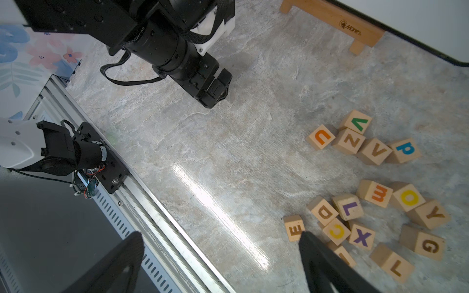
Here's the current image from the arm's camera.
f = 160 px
**how far do I still have to push forward to be even with the block at (393, 264)**
8.2 cm

**how much distance between gripper fingers and the wooden stand at (367, 34)**
34.1 cm

**Measure how far the block at (393, 264) sits above or below the gripper's centerline in the wrist view.**
down 16.2 cm

**lateral offset of the block at (393, 264) from the gripper fingers?**
right 24.5 cm

